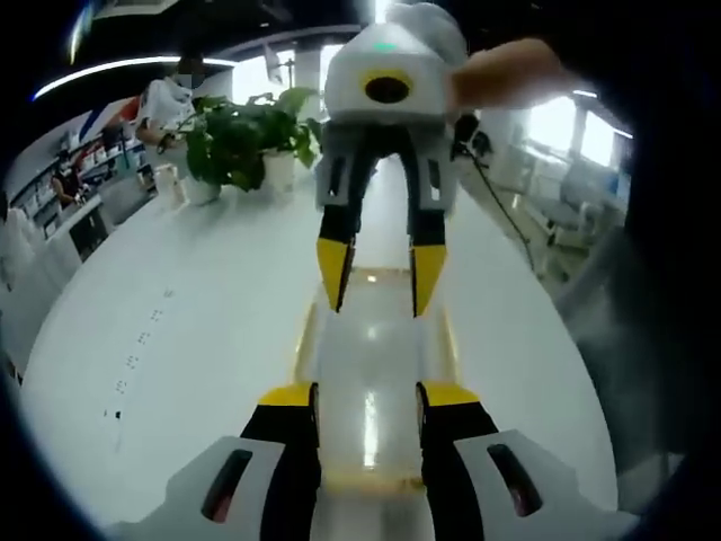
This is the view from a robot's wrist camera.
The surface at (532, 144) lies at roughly 254.3 centimetres from the camera.
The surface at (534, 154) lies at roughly 240.9 centimetres from the camera.
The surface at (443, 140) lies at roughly 14.3 centimetres from the camera.
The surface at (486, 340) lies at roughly 24.4 centimetres from the camera.
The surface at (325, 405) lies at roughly 18.8 centimetres from the camera.
